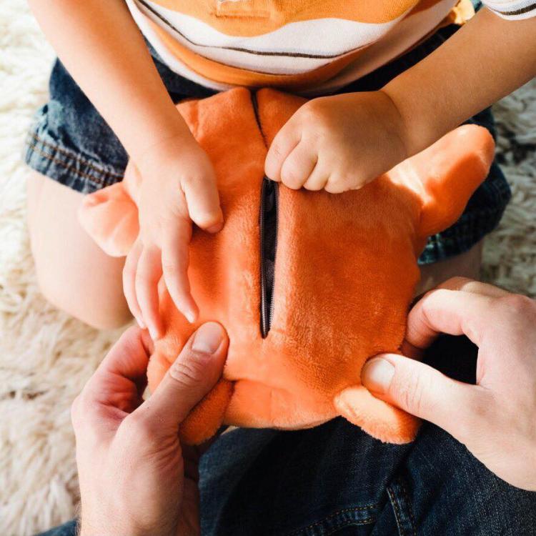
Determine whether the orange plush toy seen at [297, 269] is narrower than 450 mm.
Yes
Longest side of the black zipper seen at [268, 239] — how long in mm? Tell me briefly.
It's about 127 mm long.
